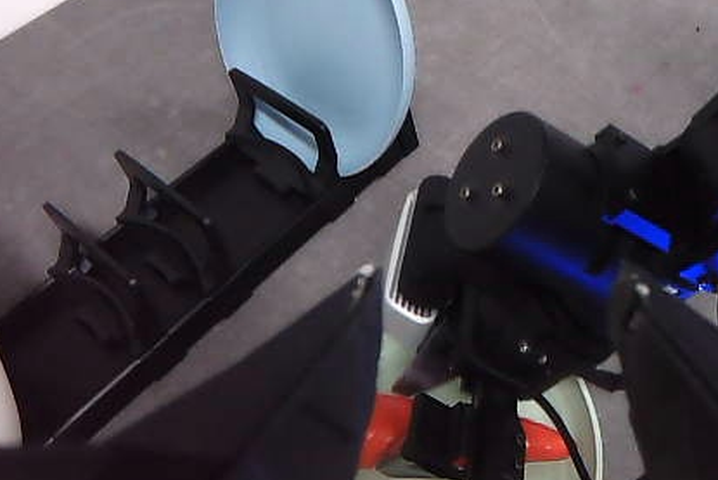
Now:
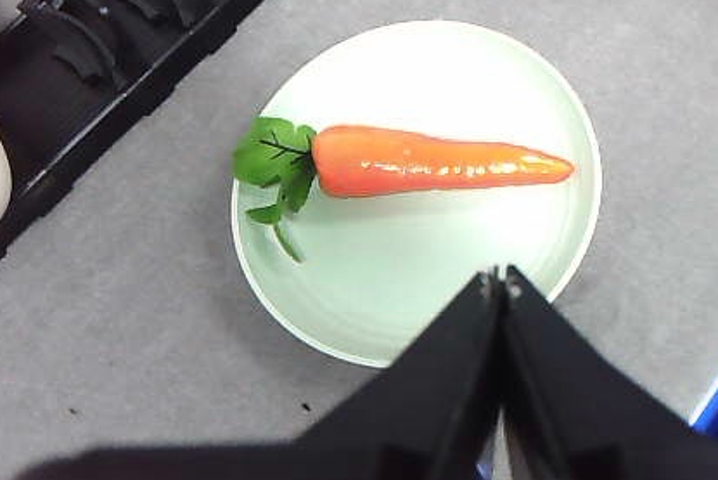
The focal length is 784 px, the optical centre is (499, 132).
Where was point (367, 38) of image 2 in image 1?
hidden
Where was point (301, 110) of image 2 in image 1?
hidden
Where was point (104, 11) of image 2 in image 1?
[133, 281]
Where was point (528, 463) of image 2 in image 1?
on the gripper
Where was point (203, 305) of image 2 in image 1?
out of view
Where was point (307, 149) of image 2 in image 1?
hidden
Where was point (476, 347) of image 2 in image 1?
on the gripper
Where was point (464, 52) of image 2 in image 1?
hidden
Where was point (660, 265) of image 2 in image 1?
out of view
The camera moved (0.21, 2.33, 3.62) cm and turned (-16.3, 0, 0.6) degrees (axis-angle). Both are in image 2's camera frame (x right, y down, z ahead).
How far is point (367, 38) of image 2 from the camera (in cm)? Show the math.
Match in image 1: hidden, so can't triangulate
Depth by eye ≈ 47.0 cm
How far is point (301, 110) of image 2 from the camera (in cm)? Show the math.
Match in image 1: hidden, so can't triangulate
Depth by eye ≈ 45.4 cm
